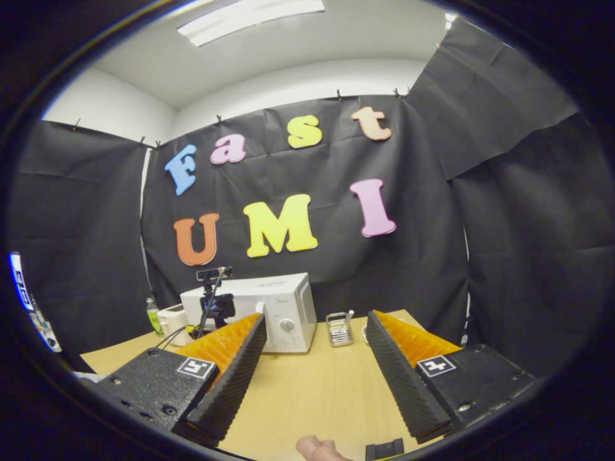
1. The spot at column 143, row 184 is how far from the camera (m)? Use a full sentence.
As far as I can tell, the spot at column 143, row 184 is 1.132 meters from the camera.
2. In this picture, how far from the camera is the spot at column 290, row 105 (m)? Use a full sentence.
Along the camera's viewing axis, the spot at column 290, row 105 is 1.113 meters out.
3. Please tell me the depth of the spot at column 404, row 246 as seen from the camera. Answer in m. Use a full sentence.
The camera sees the spot at column 404, row 246 at a depth of 0.895 meters.
4. Is the spot at column 327, row 108 nearer than 0.68 meters to the camera or not?
no
5. How far away from the viewer does the spot at column 182, row 145 sit (m)? Use a full sentence.
Relative to the camera, the spot at column 182, row 145 sits at a depth of 1.156 meters.
